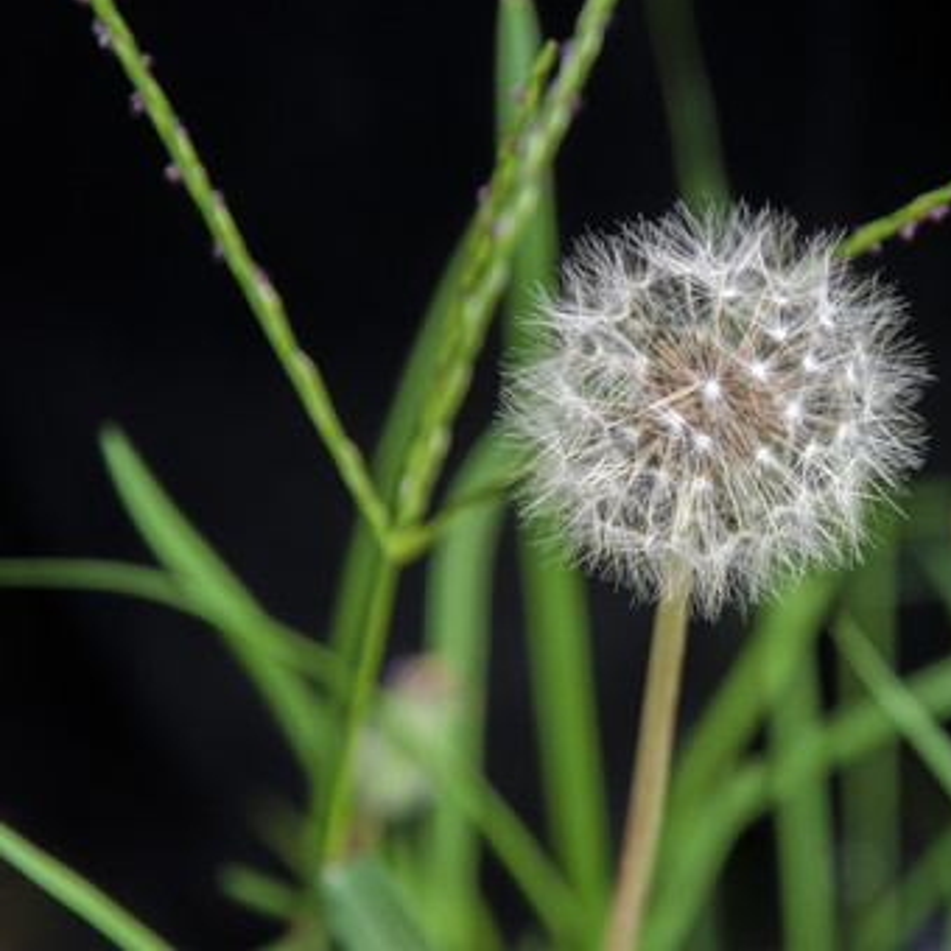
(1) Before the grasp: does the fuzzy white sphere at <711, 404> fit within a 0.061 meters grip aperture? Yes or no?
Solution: yes
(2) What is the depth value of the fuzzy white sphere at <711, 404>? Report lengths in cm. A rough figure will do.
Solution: 19 centimeters
